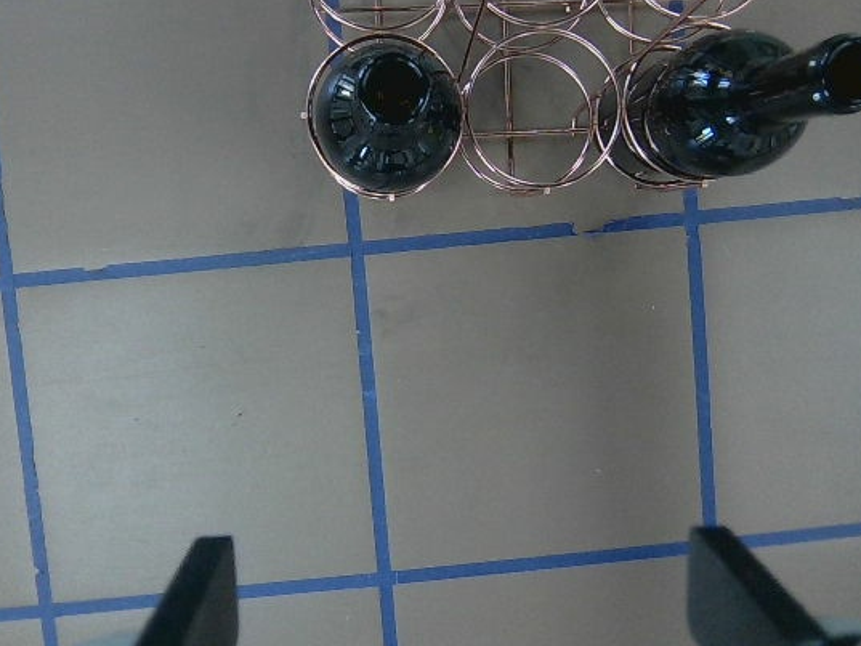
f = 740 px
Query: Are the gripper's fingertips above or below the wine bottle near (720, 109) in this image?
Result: below
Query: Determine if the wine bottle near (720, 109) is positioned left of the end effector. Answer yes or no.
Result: no
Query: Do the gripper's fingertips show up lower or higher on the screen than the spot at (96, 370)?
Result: lower
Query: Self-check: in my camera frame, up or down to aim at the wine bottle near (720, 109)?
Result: up
